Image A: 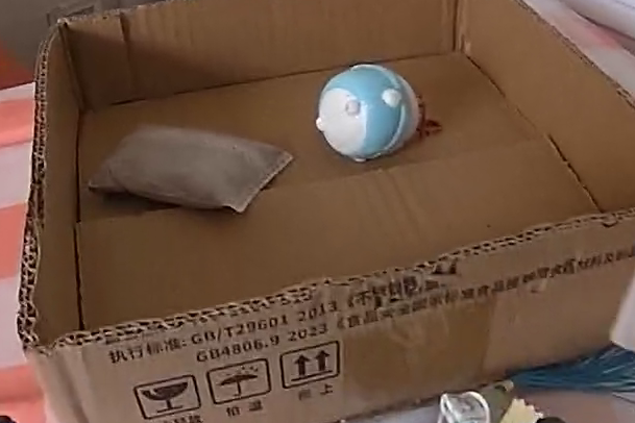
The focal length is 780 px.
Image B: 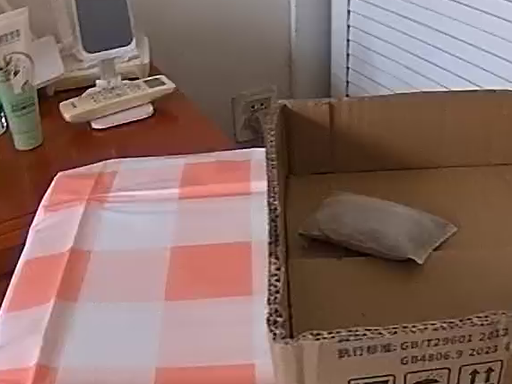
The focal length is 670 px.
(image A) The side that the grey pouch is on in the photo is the left.
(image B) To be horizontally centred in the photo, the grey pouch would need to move left.
